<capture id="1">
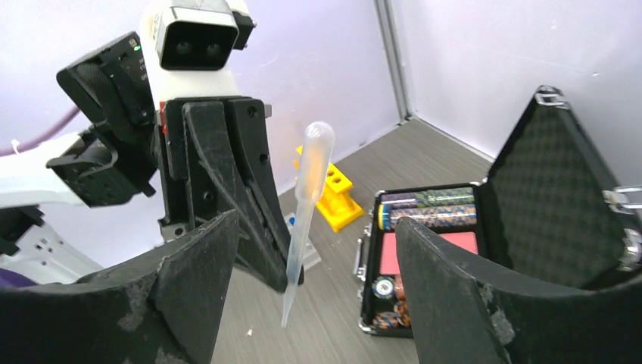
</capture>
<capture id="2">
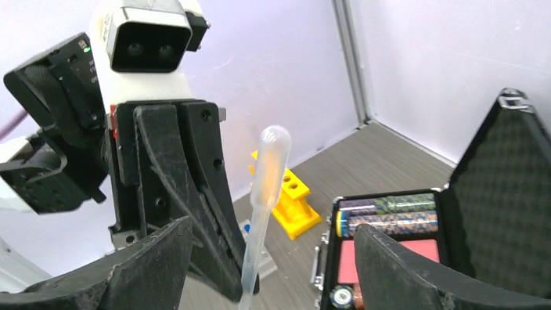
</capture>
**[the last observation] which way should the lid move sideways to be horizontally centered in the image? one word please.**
Left

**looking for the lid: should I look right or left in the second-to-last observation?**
Right

